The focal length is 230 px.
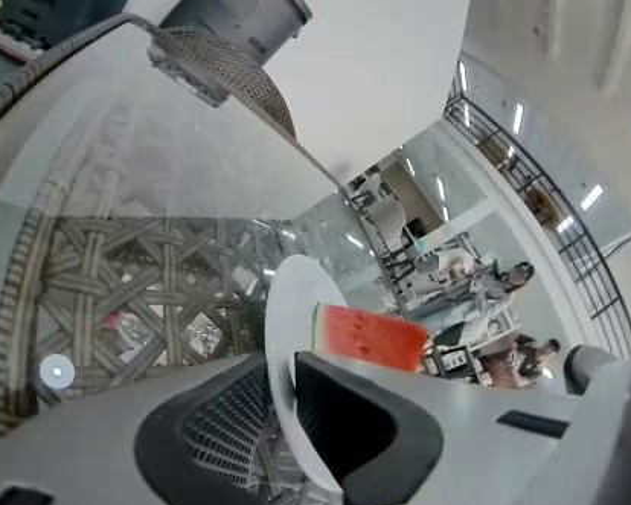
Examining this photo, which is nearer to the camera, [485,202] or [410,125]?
[410,125]

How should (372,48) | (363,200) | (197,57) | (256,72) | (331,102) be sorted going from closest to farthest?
(197,57) → (256,72) → (372,48) → (331,102) → (363,200)

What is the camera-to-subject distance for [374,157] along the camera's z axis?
3012 mm

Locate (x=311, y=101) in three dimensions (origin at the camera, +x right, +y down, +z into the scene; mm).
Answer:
(-3, -1444, 1959)

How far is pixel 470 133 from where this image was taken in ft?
14.28

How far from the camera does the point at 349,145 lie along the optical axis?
266.8 centimetres

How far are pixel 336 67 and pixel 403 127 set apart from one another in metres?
1.32

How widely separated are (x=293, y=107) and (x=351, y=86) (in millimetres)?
611

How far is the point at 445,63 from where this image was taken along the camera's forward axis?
1.94 metres

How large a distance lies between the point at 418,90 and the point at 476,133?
325.8 cm

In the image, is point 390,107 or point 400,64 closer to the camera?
point 400,64

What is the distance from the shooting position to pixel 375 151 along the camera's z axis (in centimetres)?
292.1

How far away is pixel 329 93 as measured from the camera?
194.3 centimetres

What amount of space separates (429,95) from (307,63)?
1603 mm

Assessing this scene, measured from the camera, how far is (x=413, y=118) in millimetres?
2572

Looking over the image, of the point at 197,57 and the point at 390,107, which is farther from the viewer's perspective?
the point at 390,107

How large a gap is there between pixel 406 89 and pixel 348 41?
37.06 inches

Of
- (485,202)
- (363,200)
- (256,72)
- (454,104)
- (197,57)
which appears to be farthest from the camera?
(454,104)

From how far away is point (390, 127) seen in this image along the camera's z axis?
260.9 cm

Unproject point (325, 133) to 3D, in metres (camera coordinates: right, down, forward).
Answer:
(0.133, -1.308, 2.366)

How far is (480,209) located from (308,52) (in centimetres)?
369.0

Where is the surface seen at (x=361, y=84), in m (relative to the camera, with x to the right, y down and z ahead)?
(0.500, -1.635, 1.955)

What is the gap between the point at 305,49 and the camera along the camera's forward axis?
1.49m
